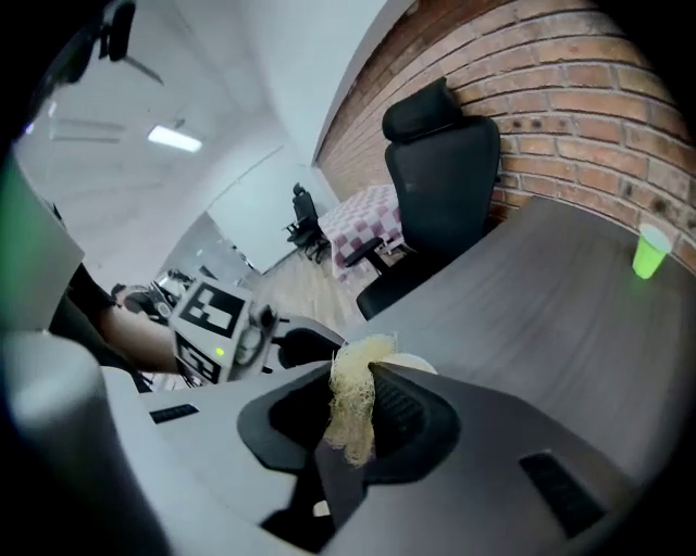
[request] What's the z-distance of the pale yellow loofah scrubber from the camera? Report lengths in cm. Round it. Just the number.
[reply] 10
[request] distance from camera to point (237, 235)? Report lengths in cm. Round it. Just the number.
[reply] 352
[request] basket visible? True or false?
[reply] false
